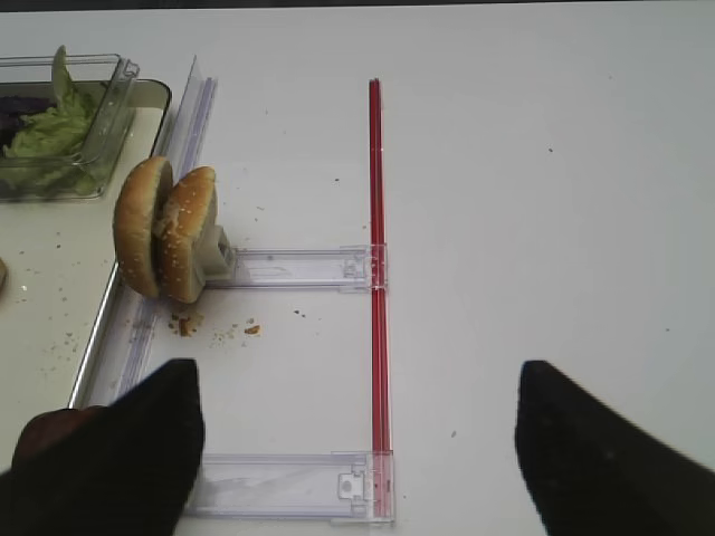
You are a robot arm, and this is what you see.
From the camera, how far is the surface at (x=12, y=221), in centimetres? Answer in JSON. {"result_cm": 44.1}
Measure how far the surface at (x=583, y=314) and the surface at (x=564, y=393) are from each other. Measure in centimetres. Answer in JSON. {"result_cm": 31.0}
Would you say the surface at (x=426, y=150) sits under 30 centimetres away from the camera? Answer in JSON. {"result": false}
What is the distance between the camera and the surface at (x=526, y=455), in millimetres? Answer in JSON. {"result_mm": 113}
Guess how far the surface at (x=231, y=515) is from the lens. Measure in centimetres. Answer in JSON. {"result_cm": 31.1}
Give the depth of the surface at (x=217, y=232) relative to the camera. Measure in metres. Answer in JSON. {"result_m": 0.371}
